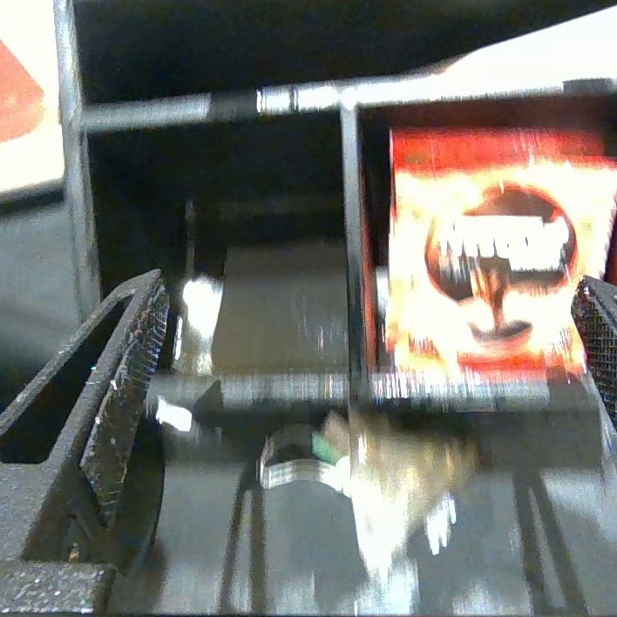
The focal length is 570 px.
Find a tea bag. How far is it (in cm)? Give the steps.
Pixel: (406, 474)
Edges: (350, 498), (478, 450)
Size in pixels = √((478 − 350)² + (498 − 450)²) = 137 px
Actual size ≈ 4.9 cm
Depth = focal length × actual size ÷ size in pixels = 570 × 4.9 ÷ 137 = 20.4 cm
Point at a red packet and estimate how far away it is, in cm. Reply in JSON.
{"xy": [502, 254], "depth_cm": 17.4}
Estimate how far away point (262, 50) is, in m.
0.174
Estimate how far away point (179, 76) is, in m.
0.179
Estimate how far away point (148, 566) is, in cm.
20.7
